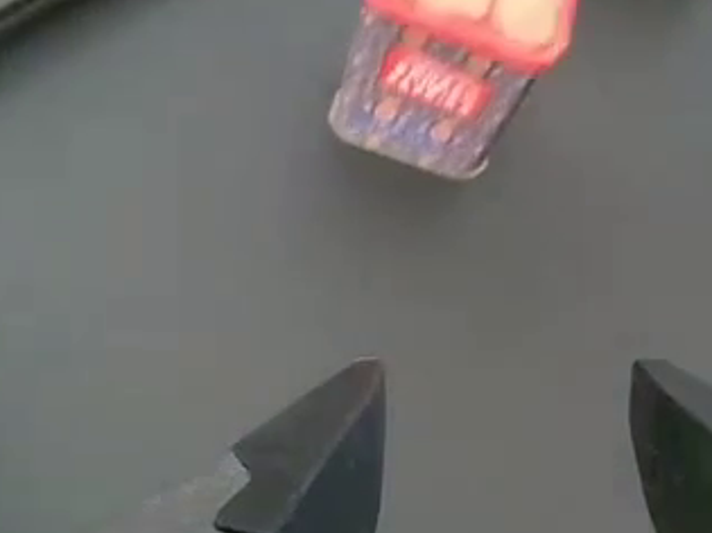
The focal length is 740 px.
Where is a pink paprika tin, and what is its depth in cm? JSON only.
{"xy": [469, 10], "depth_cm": 22.8}
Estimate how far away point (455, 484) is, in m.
0.258
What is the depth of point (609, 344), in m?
0.296
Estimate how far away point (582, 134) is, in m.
0.332
